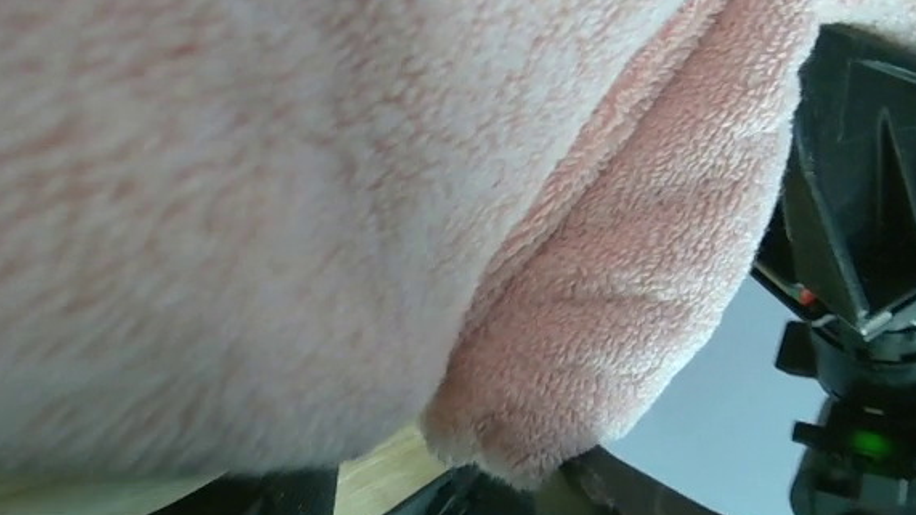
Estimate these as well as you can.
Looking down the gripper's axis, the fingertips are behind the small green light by 5.1 cm.
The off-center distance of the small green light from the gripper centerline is 17.9 cm right.
